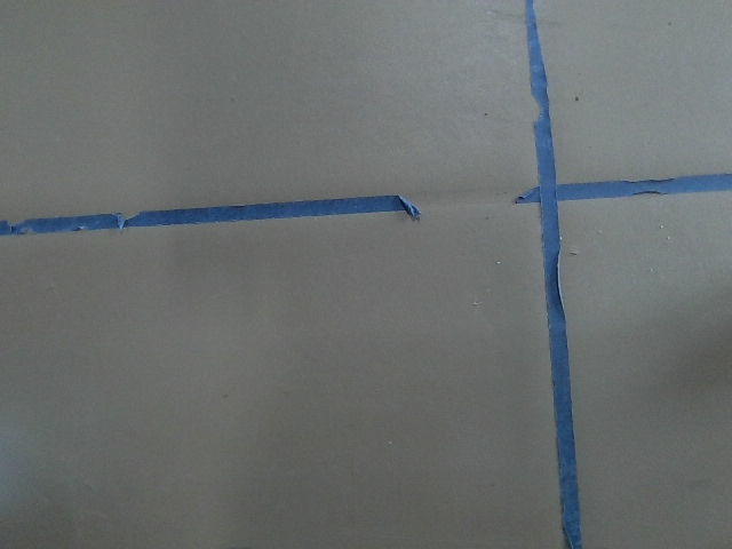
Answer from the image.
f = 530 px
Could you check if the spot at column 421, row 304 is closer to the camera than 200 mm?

No.

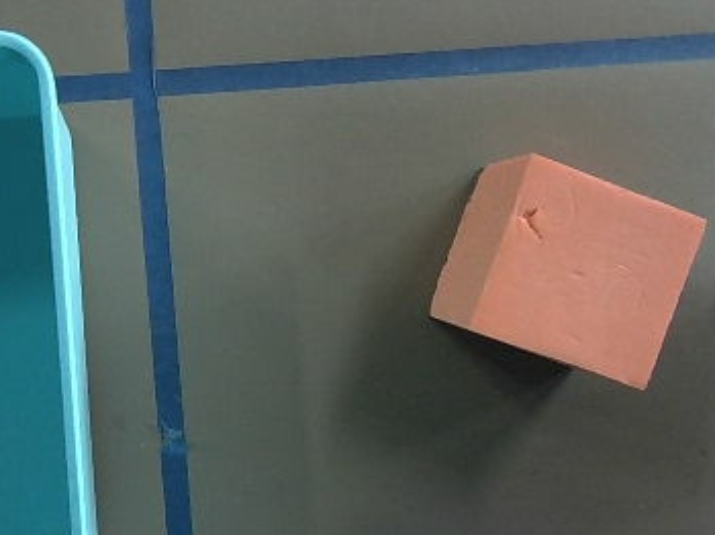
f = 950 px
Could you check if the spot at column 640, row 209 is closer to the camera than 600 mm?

Yes.

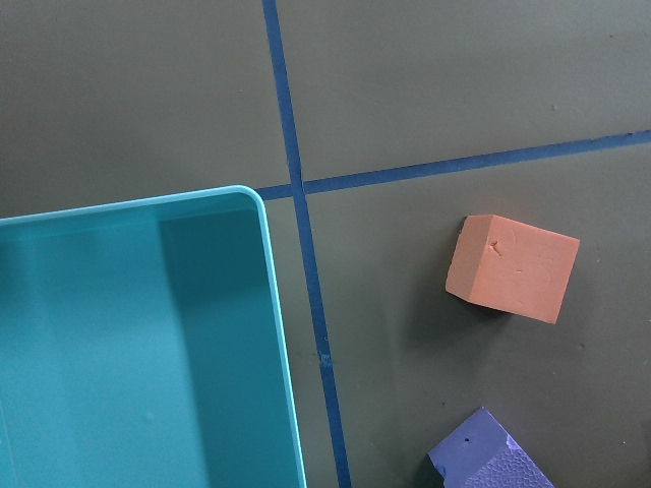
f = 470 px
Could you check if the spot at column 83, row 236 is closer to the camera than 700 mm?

Yes.

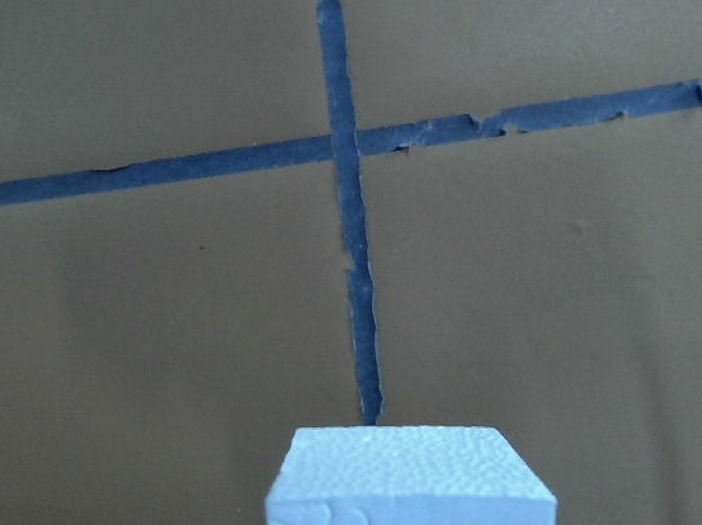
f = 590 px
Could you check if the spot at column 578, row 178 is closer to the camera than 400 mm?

Yes.

